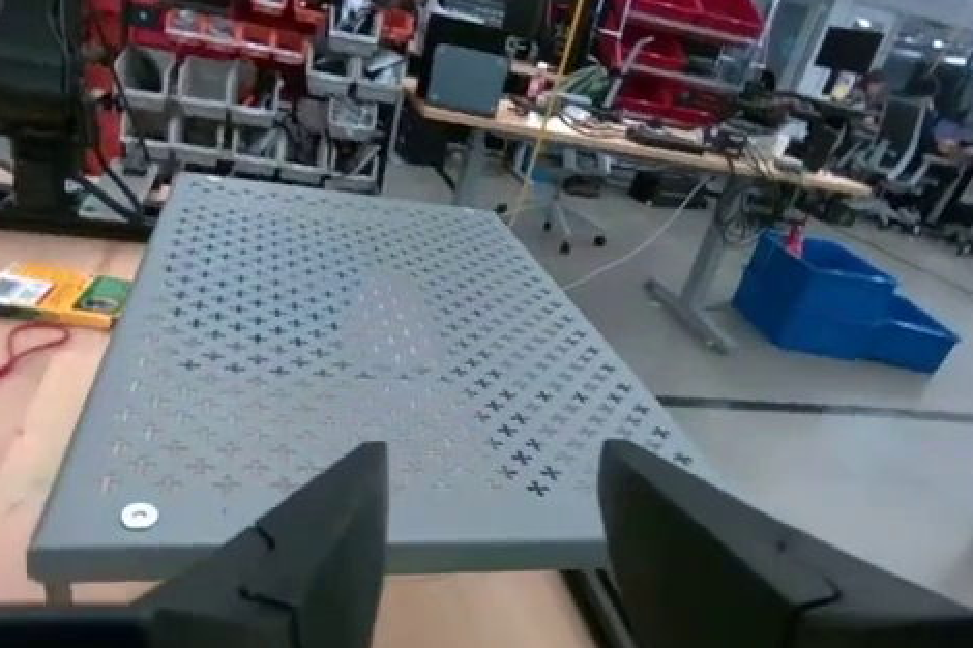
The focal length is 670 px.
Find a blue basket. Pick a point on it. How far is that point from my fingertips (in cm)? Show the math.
Where the fingertips would meet: pixel (492, 467), depth: about 10.9 cm
Blue basket: pixel (913, 340), depth: about 307.5 cm
Forward = object depth - fingertip depth = 307.5 - 10.9 = 296.6 cm
Right of the fingertips: about 224.1 cm
Down from the fingertips: about -7.5 cm
Total distance = sqrt(forward^2 + right^2 + down^2) = sqrt(296.6^2 + 224.1^2 + (-7.5)^2) = 371.8 cm
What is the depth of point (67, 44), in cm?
57.2
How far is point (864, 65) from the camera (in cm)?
443.1
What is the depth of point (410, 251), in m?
0.39
